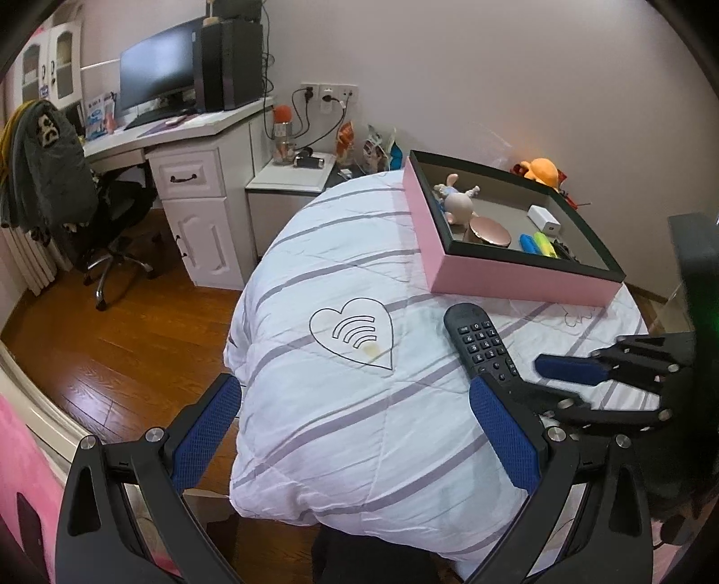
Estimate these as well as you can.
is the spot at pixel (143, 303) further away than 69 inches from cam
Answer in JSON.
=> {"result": false}
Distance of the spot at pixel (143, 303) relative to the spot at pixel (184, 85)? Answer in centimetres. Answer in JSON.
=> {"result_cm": 102.1}
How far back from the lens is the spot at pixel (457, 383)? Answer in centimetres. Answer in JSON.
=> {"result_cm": 18.8}
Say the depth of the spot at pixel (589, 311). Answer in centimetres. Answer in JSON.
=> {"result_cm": 25.4}
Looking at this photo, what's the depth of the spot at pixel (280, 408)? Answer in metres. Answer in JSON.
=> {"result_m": 0.173}
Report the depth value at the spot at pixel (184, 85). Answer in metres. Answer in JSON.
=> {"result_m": 0.758}
